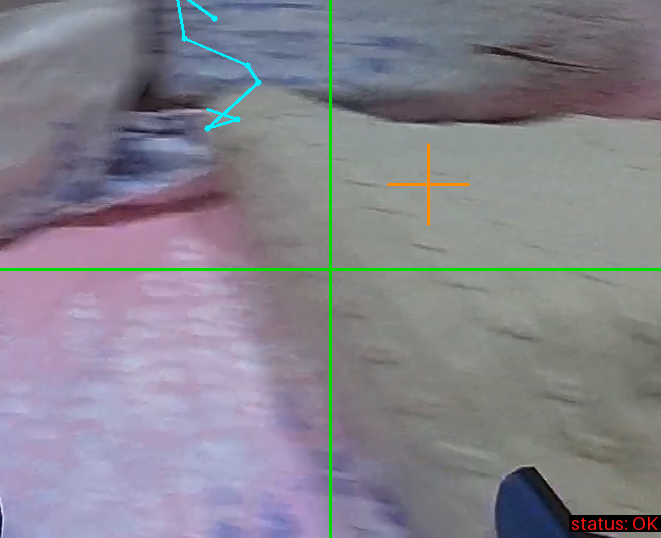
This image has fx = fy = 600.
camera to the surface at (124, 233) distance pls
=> 234 mm.
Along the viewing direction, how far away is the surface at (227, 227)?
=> 243 mm.
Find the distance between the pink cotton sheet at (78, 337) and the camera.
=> 194 mm.
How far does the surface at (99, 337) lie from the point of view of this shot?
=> 195 mm.
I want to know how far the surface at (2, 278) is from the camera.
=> 208 mm.
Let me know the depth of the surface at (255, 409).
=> 182 mm.
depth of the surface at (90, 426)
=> 168 mm.
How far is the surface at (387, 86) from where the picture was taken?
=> 291 mm.
